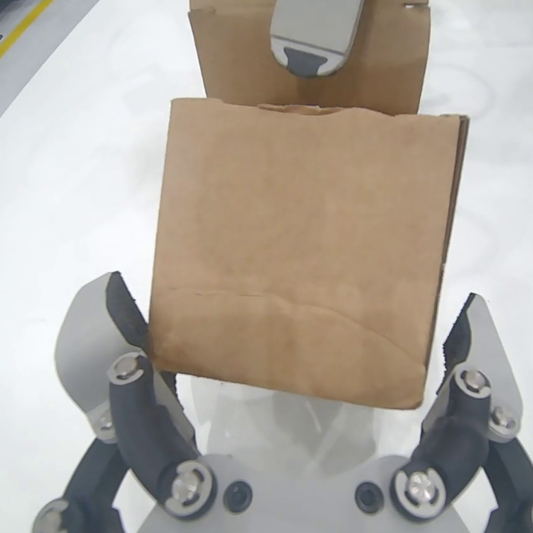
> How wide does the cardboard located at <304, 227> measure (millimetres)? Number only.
89
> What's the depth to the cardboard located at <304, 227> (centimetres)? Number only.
9.4
